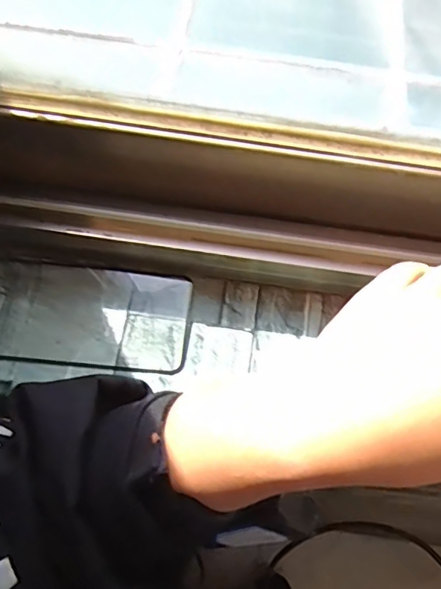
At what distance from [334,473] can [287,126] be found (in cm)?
20.0

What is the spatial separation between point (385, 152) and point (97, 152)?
189mm

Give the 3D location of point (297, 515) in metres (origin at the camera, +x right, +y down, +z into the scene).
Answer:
(0.039, 0.110, 0.265)

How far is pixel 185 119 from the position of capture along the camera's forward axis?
31.1cm

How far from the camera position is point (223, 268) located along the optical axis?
14.17 inches

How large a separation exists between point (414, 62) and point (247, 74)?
60.4 cm

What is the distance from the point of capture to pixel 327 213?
0.37 m

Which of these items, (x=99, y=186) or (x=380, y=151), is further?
(x=99, y=186)

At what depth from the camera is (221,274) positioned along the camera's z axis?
1.187 ft

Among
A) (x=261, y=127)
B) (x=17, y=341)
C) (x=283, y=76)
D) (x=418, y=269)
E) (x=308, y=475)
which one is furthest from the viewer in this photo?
(x=283, y=76)

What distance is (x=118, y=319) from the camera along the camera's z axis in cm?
35.5

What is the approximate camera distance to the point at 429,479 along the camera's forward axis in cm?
21.5

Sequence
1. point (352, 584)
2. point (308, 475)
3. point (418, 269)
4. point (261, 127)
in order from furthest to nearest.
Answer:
point (352, 584), point (261, 127), point (418, 269), point (308, 475)

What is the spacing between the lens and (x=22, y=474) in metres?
0.25

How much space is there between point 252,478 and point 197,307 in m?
0.16

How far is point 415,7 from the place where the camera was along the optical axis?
1.83 meters

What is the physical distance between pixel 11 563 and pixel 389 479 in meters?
0.17

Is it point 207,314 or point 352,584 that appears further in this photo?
point 352,584

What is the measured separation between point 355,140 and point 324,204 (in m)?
0.06

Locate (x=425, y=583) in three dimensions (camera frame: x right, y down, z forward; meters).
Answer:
(0.439, 0.616, 1.131)

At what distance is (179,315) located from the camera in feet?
1.16

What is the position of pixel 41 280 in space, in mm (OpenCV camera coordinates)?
(-123, -10, 363)

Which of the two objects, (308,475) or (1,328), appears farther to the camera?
(1,328)
